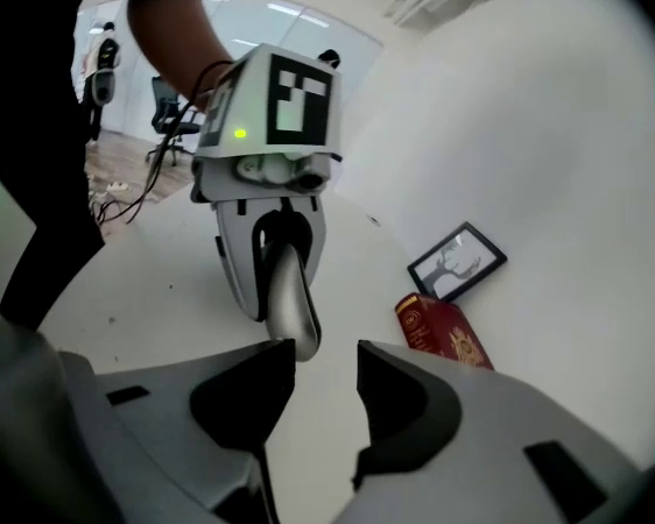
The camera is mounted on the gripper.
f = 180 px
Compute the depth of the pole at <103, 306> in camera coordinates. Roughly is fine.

not visible

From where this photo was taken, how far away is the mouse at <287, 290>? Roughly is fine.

0.13 m

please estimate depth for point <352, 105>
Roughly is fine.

1.72 m

